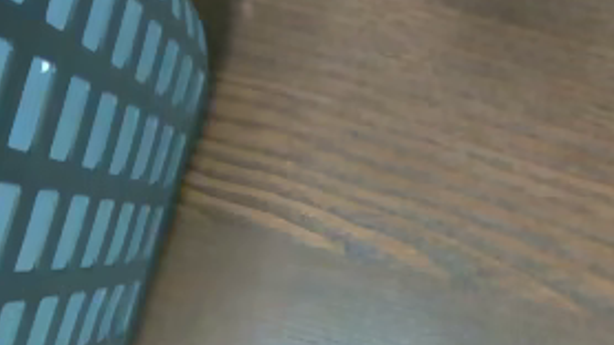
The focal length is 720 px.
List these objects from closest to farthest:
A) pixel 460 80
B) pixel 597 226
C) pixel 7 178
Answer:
pixel 7 178 < pixel 597 226 < pixel 460 80

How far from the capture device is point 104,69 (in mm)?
270

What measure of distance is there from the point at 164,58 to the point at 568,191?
21.2 cm

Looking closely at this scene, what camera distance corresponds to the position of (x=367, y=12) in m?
0.407

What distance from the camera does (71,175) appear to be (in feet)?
0.874

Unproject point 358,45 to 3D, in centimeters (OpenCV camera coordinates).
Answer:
(3.0, -6.9, 40.5)

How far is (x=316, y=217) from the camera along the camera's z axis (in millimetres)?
396

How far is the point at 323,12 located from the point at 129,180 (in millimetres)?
152

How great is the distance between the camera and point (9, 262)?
0.791ft

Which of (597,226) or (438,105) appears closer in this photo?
(597,226)

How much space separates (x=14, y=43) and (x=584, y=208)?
0.917ft

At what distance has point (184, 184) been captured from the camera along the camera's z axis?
0.414 metres

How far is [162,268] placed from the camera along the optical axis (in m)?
0.410

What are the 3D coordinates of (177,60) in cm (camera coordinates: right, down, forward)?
(-5.6, -5.0, 34.7)

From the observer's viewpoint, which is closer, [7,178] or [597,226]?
[7,178]

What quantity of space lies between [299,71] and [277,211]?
0.255ft

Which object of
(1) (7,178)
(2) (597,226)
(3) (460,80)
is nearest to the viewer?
(1) (7,178)

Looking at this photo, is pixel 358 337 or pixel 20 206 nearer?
pixel 20 206

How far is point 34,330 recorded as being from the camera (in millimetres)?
269

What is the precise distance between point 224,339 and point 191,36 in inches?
6.26

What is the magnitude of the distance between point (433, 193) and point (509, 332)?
8.5 cm

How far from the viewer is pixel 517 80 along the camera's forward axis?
1.263ft

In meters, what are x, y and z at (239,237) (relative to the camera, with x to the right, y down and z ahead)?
(-0.035, 0.036, 0.403)
